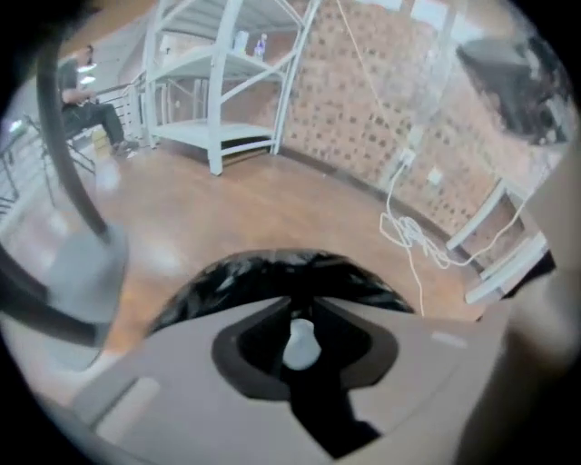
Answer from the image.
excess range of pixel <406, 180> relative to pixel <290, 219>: 20.9 cm
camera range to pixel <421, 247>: 62.4 cm
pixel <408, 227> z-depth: 72.5 cm
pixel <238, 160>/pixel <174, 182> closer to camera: pixel <174, 182>
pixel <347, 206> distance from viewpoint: 68.7 cm
